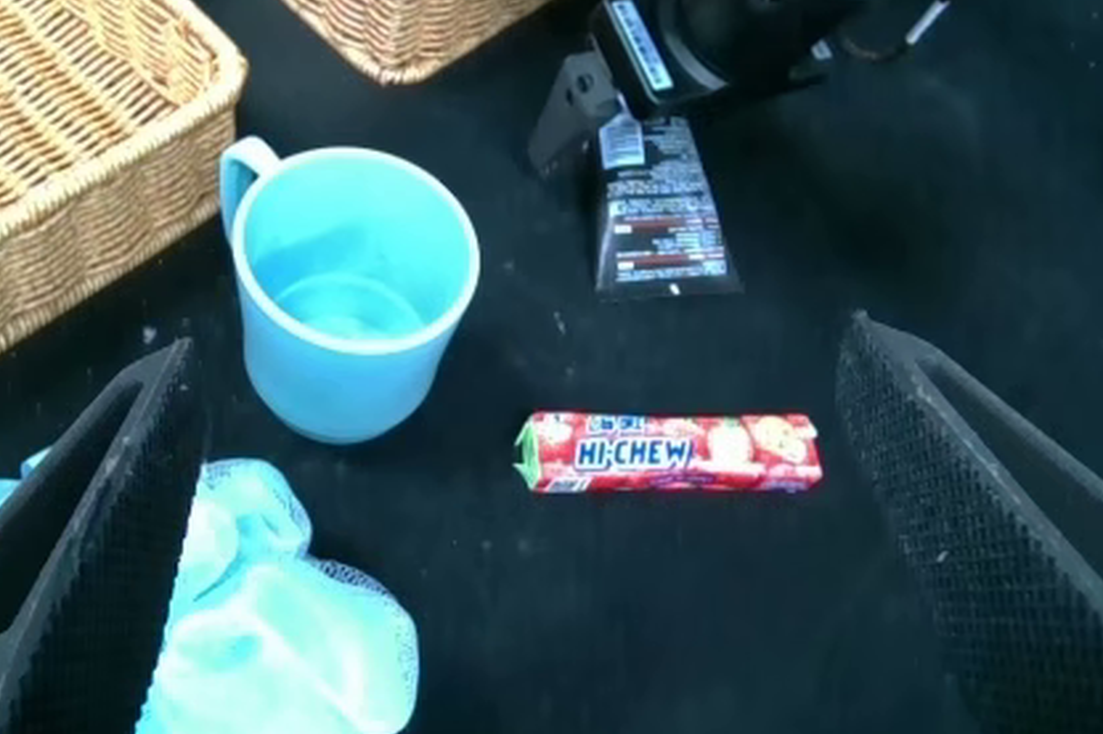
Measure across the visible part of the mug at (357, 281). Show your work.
True span ≈ 10.3 cm
Edges: (338, 149), (380, 432)
Span in the image = √((380 − 338)² + (432 − 149)²) = 286 px
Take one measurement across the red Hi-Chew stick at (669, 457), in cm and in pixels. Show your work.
True span ≈ 2.9 cm
Edges: (669, 417), (669, 488)
Span in the image = 488 − 417 = 71 px
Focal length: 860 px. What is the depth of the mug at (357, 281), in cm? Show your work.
Depth = focal length × true span / span in the image = 860 × 10.3 / 286 = 31.0 cm
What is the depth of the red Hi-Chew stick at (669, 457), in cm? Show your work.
Depth = focal length × true span / span in the image = 860 × 2.9 / 71 = 35.1 cm
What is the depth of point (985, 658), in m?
0.09
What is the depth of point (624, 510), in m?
0.35
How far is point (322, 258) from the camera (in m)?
0.33
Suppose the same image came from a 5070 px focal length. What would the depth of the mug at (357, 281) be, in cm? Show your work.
Depth = focal length × true span / span in the image = 5070 × 10.3 / 286 = 182.6 cm
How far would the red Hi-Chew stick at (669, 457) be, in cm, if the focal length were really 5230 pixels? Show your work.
Depth = focal length × true span / span in the image = 5230 × 2.9 / 71 = 213.6 cm
